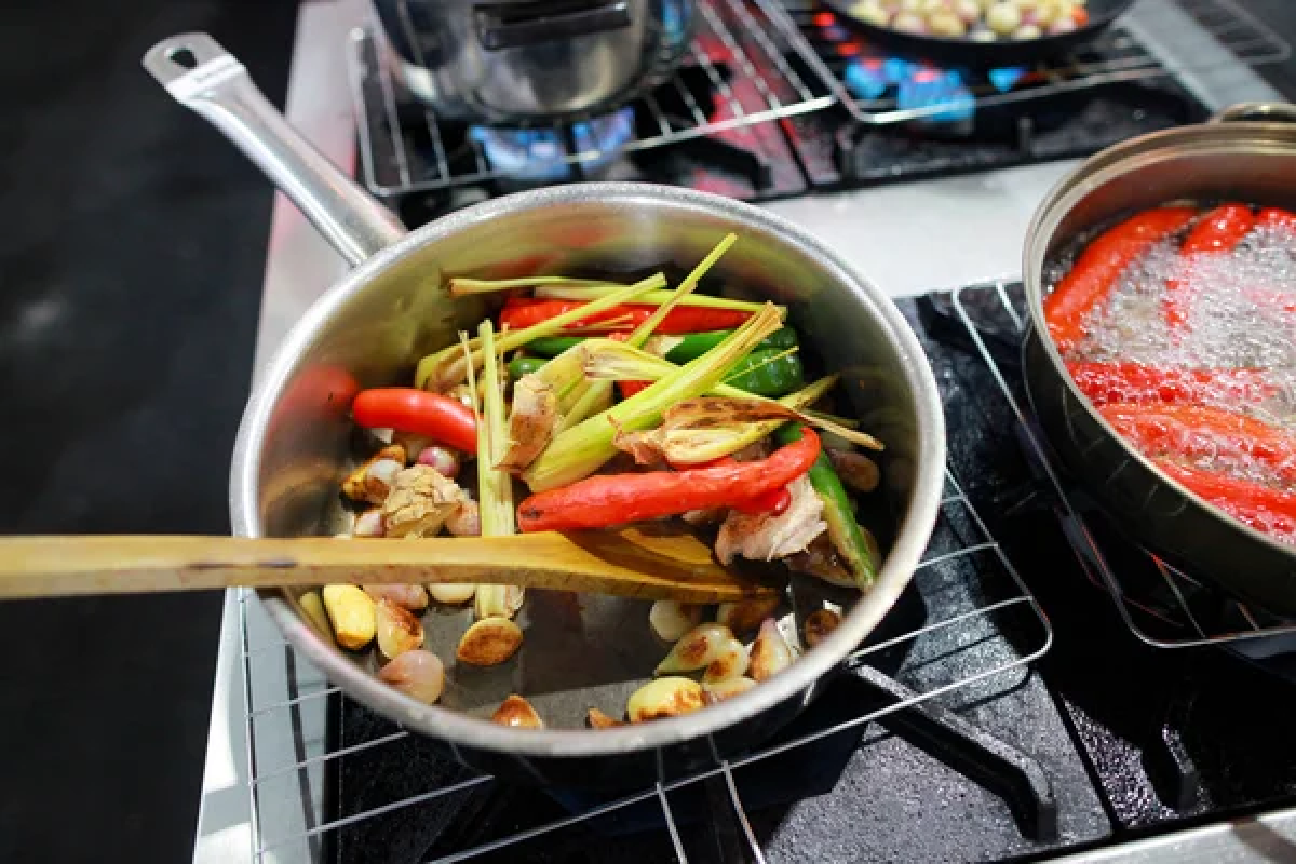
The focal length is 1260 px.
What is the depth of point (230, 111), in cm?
56.5
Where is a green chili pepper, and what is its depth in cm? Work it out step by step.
Position in the image: (837, 515)
Opposite edges: (791, 424), (871, 584)
Apparent size = sqrt((871 - 791)^2 + (584 - 424)^2) = 179 px
True size: about 7.1 cm
Distance = focal length * true size / apparent size = 1260 * 7.1 / 179 = 50.0 cm
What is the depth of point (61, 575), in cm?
37.4
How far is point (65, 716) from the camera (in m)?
0.670
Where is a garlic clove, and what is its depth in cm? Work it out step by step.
Position in the image: (696, 649)
Opposite edges: (653, 672), (729, 629)
Apparent size = sqrt((729 - 653)^2 + (672 - 629)^2) = 87 px
True size: about 3.4 cm
Distance = focal length * true size / apparent size = 1260 * 3.4 / 87 = 49.2 cm
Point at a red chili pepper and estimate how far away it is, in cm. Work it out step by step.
Position in the image: (664, 491)
Opposite edges: (519, 519), (817, 456)
Apparent size = sqrt((817 - 519)^2 + (519 - 456)^2) = 305 px
True size: about 11.5 cm
Distance = focal length * true size / apparent size = 1260 * 11.5 / 305 = 47.5 cm
